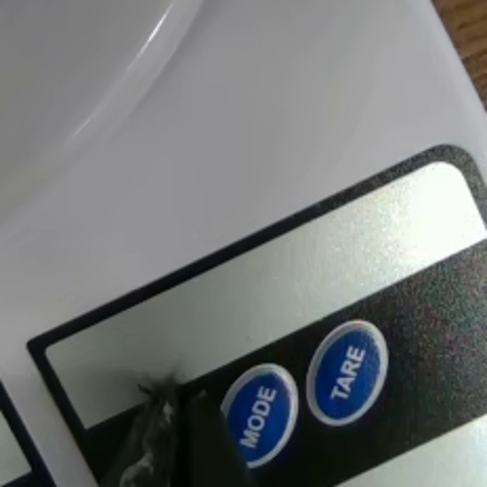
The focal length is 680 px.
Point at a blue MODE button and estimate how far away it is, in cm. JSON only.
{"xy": [261, 404], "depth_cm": 9.9}
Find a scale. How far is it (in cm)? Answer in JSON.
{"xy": [265, 244], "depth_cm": 9.7}
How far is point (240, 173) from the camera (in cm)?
9.7
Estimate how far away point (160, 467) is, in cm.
7.2
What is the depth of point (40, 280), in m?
0.096
